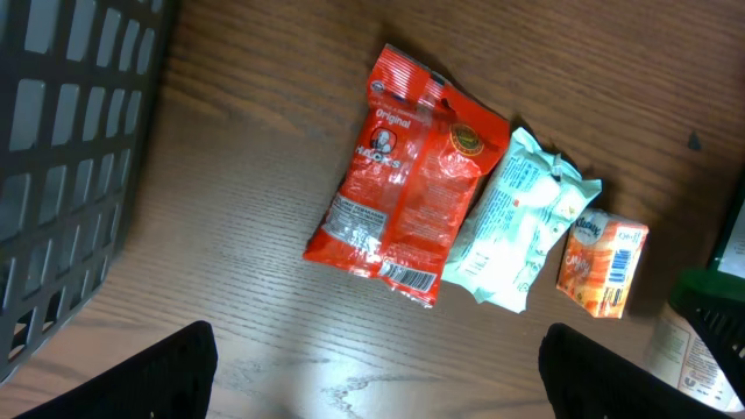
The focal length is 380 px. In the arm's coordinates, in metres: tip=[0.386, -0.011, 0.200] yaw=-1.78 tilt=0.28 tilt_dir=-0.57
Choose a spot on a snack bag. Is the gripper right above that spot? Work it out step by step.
Snack bag: at (433, 139)
Where the gripper would land: (347, 209)
Error right in the picture ≈ 0.058 m
Error up in the picture ≈ 0.049 m
Picture right, in the arm's axes = (cos(yaw), sin(yaw)) = (cos(-1.78), sin(-1.78)) = (-0.208, -0.978)
Picture up, in the arm's axes = (-sin(yaw), cos(yaw)) = (0.978, -0.208)
Move = error right × picture right + error up × picture up = 0.058 × (-0.208, -0.978) + 0.049 × (0.978, -0.208) = (0.036, -0.067) m
Goal = tip + move = (0.386, -0.011) + (0.036, -0.067) = (0.422, -0.078) m
Length of the move = √(0.036² + (-0.067)²) = 0.076 m
Lined up (within 0.02 m)? 0.076 ≥ 0.02, so no
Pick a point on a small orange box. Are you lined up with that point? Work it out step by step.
Small orange box: at (607, 238)
Where the gripper would land: (347, 209)
Error right in the picture ≈ 0.187 m
Error up in the picture ≈ -0.019 m
Picture right, in the arm's axes = (cos(yaw), sin(yaw)) = (cos(-1.78), sin(-1.78)) = (-0.208, -0.978)
Picture up, in the arm's axes = (-sin(yaw), cos(yaw)) = (0.978, -0.208)
Move = error right × picture right + error up × picture up = 0.187 × (-0.208, -0.978) + (-0.019) × (0.978, -0.208) = (-0.057, -0.179) m
Goal = tip + move = (0.386, -0.011) + (-0.057, -0.179) = (0.329, -0.190) m
Length of the move = √((-0.057)² + (-0.179)²) = 0.188 m
Lined up (within 0.02 m)? 0.188 ≥ 0.02, so no
